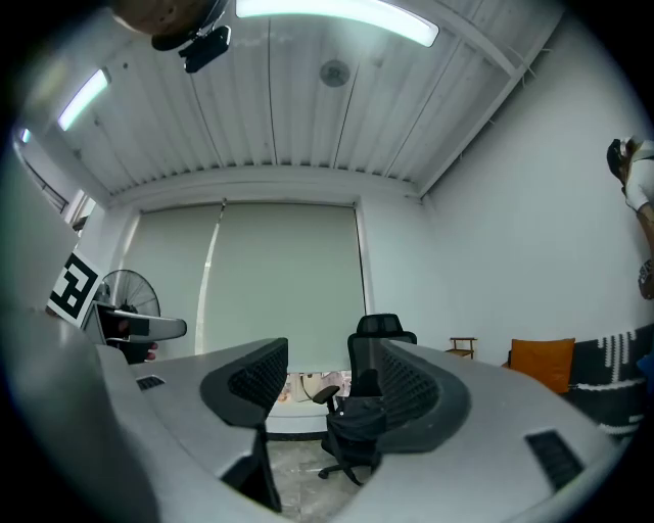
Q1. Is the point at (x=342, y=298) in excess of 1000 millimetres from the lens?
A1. yes

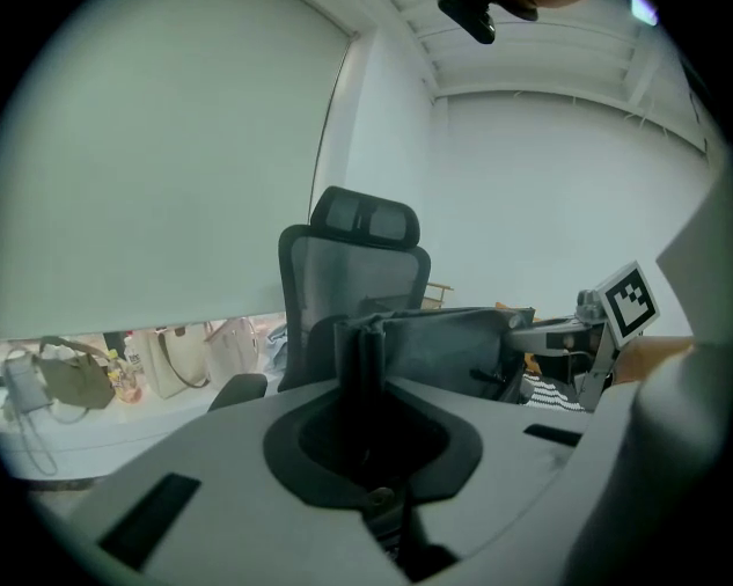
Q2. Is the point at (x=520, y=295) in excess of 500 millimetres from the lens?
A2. yes

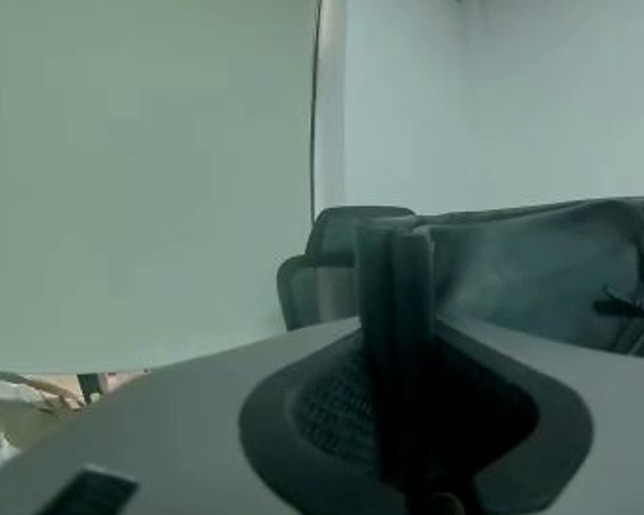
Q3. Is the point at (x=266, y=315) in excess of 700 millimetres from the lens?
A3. yes

